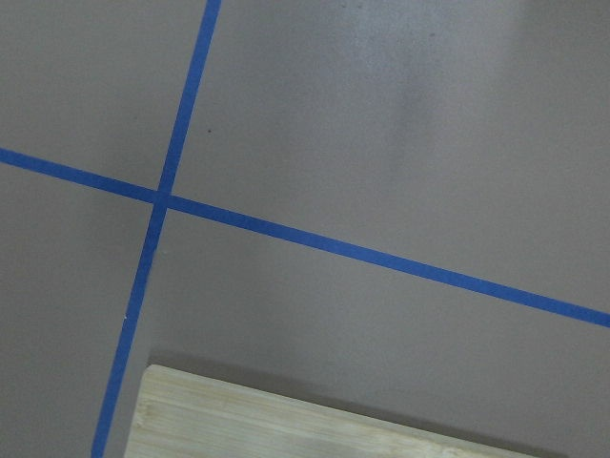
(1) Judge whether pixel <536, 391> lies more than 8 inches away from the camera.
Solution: yes
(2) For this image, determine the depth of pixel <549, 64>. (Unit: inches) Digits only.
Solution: 12.6
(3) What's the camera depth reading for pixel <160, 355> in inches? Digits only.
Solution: 12.9
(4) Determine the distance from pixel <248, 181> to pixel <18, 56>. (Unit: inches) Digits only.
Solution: 7.4
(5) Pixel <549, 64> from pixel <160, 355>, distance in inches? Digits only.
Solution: 14.0
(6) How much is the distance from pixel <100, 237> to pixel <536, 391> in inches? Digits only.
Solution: 13.6
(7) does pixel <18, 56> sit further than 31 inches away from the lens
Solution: no
